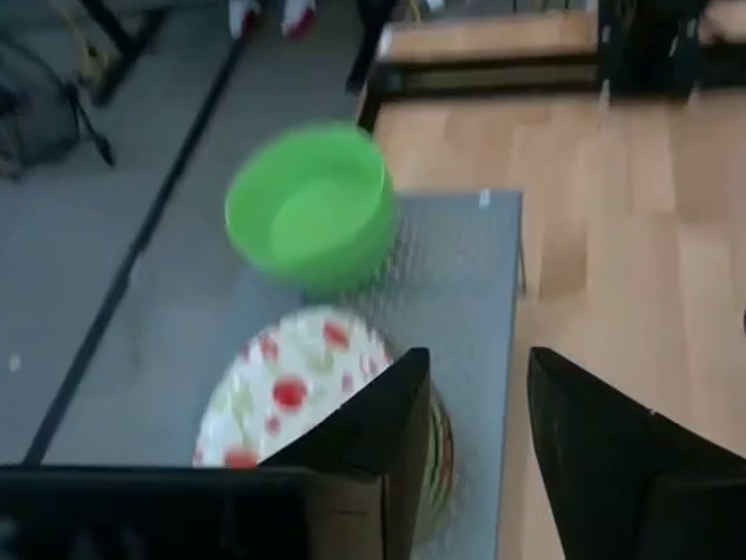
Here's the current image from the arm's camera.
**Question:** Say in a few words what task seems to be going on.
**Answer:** Handling tableware with a gripper

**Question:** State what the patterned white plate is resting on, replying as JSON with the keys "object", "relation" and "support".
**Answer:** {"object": "patterned white plate", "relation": "on", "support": "grey surface"}

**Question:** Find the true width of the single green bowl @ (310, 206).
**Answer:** Approximately 12.7 centimetres.

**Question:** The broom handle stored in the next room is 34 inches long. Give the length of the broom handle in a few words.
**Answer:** 34 inches

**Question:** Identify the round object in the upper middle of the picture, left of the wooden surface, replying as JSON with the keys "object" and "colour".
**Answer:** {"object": "bowl", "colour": "green"}

